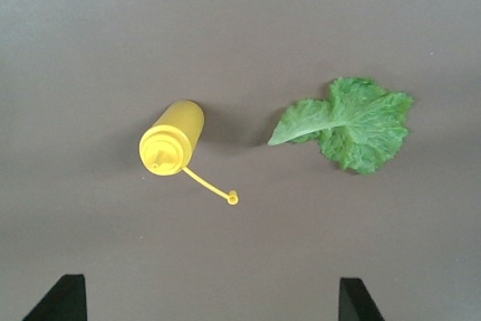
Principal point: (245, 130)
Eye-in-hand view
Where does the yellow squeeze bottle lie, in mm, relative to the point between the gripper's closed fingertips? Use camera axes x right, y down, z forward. (-57, -44, 213)
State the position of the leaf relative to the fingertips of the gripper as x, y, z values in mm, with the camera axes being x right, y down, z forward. (143, -65, 343)
